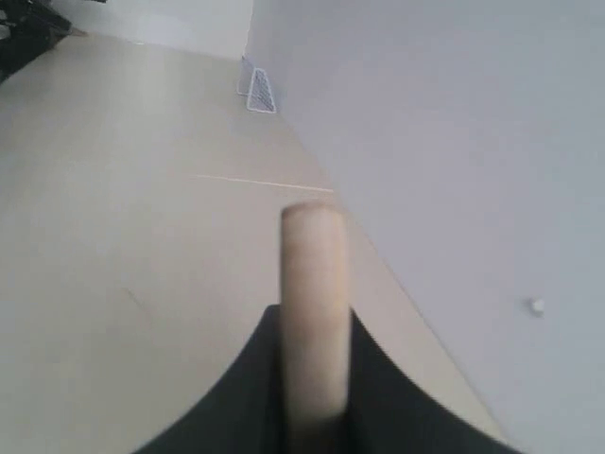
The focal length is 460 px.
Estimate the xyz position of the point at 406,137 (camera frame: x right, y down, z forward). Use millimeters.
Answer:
(154, -104, 680)

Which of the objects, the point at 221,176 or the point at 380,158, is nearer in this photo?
the point at 380,158

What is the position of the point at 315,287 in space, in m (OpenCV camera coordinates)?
(0.002, 0.013, 0.080)

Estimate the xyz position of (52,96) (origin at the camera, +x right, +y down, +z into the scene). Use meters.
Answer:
(-0.562, -0.253, 1.062)

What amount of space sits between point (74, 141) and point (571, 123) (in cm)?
79.6

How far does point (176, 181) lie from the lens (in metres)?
0.81

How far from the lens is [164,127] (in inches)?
41.18

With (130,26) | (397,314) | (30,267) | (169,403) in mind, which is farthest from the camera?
(130,26)

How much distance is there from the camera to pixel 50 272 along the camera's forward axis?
1.711 feet

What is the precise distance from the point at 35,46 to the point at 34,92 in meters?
0.44

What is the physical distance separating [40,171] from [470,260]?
0.64m

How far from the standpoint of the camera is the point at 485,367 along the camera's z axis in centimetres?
48.2

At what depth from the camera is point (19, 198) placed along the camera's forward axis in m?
0.65

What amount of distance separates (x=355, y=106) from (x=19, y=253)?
1.932 feet

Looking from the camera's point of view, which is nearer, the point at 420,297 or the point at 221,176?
the point at 420,297

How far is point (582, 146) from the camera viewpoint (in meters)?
0.40

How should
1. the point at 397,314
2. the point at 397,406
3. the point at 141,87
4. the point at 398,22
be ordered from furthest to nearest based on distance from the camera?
the point at 141,87 → the point at 398,22 → the point at 397,314 → the point at 397,406

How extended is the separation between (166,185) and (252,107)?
657 mm

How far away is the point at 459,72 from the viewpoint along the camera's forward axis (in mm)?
581

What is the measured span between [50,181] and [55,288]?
268 millimetres

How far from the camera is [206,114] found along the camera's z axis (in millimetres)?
1208

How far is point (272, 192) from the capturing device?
0.86 meters

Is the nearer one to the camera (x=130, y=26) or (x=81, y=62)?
(x=81, y=62)
